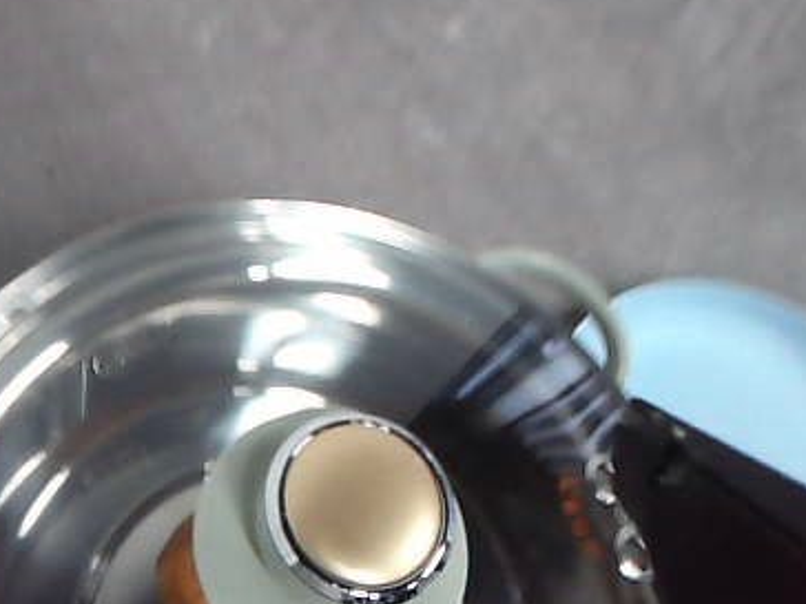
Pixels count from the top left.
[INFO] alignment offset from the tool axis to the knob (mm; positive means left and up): -7, -79
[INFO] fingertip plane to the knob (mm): 77
